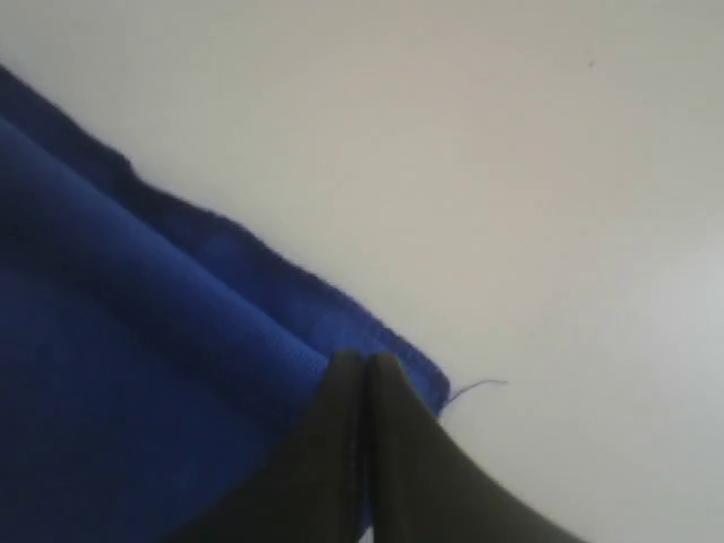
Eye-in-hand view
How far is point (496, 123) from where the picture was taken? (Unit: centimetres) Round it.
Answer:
22 cm
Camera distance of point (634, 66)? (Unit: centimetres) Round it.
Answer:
23 cm
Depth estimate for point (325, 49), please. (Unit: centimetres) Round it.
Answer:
23 cm
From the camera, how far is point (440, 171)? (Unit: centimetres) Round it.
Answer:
22 cm
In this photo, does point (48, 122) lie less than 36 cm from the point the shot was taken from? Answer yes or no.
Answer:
yes
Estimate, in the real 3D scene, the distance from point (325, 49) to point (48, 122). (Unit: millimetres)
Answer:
108 mm
